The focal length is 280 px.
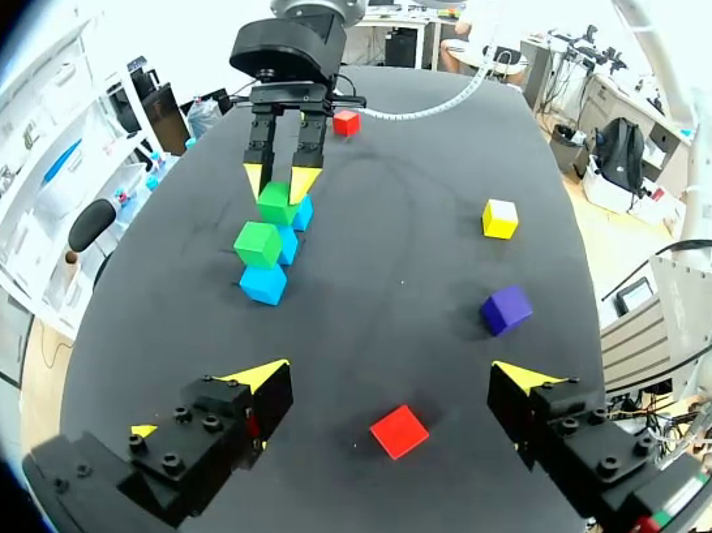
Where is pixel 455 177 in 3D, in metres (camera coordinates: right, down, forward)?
(0.129, -0.117, 0.330)

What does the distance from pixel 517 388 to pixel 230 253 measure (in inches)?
11.92

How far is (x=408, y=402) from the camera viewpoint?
0.20 metres

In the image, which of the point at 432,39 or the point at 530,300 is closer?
the point at 530,300

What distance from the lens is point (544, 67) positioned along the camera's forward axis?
1540mm

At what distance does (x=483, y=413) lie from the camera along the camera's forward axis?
7.18 inches

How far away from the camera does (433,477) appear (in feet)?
0.52

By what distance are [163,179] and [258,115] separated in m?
0.33

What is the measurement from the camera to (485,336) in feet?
0.71

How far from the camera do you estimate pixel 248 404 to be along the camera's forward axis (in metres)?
0.07

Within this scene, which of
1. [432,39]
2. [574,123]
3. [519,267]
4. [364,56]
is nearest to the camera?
[519,267]

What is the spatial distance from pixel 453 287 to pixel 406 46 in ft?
7.95

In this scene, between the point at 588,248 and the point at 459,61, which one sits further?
the point at 459,61

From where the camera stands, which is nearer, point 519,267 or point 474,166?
point 519,267

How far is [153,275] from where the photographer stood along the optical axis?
289 mm

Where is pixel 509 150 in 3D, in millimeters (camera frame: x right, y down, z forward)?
(241, -189, 362)

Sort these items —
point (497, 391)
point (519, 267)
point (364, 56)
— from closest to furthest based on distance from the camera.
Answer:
point (497, 391), point (519, 267), point (364, 56)

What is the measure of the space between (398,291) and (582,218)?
5.400ft

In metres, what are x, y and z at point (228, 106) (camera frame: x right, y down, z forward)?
(-1.056, -1.259, 1.753)

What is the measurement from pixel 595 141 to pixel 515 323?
6.267 ft

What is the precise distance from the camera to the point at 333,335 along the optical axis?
0.23m

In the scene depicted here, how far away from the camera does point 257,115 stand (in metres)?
0.23

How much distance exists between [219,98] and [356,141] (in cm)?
199.2
